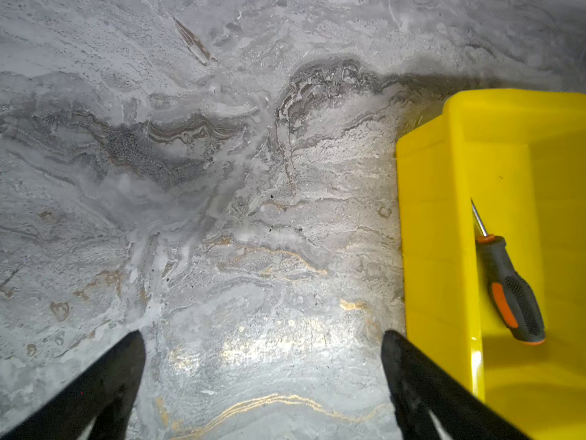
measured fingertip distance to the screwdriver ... 26.5 cm.
